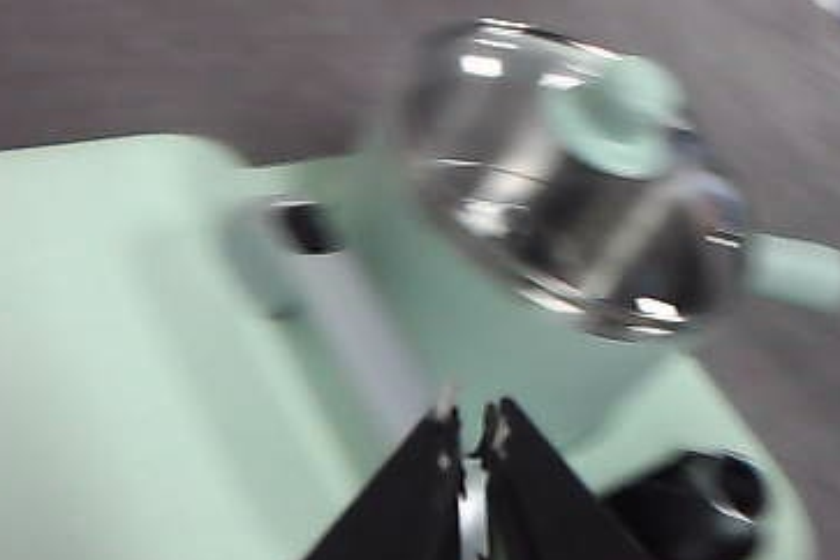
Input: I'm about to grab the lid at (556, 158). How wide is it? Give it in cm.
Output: Somewhere near 13.9cm.
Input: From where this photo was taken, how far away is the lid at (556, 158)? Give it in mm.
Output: 391mm or so.
